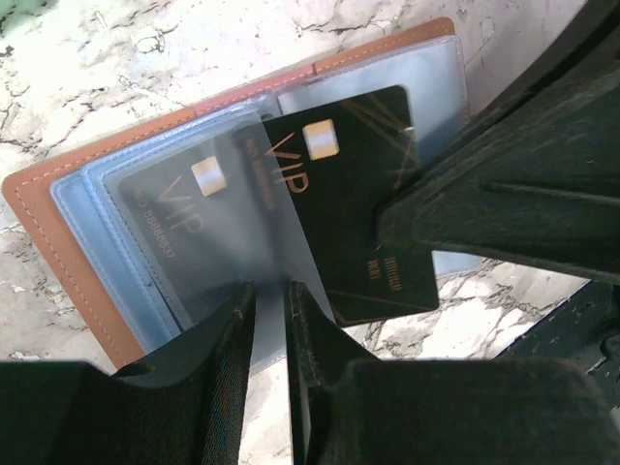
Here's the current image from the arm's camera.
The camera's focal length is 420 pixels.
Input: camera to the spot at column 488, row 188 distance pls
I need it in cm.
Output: 12.5
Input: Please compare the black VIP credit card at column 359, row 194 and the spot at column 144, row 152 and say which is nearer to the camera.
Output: spot at column 144, row 152
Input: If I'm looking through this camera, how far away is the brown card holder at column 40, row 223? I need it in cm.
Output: 12.0
